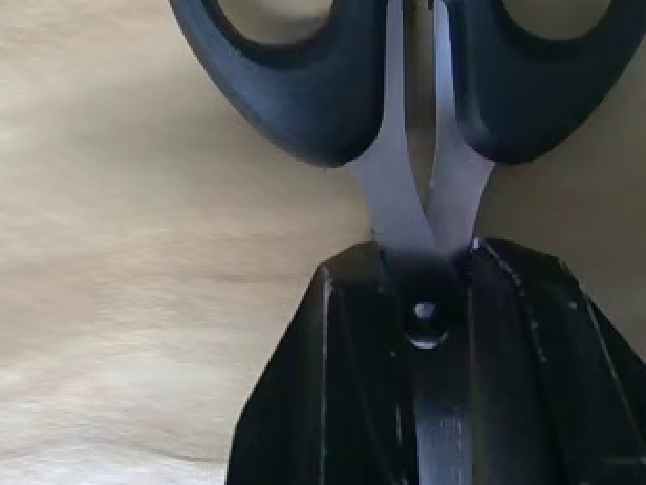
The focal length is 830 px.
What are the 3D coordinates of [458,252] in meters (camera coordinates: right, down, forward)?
(0.016, 0.001, 0.100)

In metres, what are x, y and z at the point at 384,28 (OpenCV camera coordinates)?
(0.007, -0.025, 0.097)

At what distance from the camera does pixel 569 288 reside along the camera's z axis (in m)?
0.08

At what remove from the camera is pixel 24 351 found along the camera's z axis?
0.390ft

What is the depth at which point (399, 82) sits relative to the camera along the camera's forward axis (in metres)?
0.10

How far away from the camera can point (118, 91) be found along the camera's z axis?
11.6cm

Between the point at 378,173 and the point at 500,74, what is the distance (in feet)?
0.06

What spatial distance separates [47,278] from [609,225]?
78mm

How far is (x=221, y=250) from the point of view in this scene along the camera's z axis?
116 mm

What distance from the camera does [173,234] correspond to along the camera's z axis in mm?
116

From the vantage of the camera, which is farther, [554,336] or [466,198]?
[466,198]

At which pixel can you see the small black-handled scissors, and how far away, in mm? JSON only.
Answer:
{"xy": [303, 114], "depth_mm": 97}

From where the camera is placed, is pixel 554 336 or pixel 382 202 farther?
pixel 382 202

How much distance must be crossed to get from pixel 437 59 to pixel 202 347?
0.05m

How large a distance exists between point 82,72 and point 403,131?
0.157 feet

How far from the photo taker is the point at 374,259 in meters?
0.10

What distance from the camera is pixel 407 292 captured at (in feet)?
0.33

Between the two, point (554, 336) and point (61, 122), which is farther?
point (61, 122)
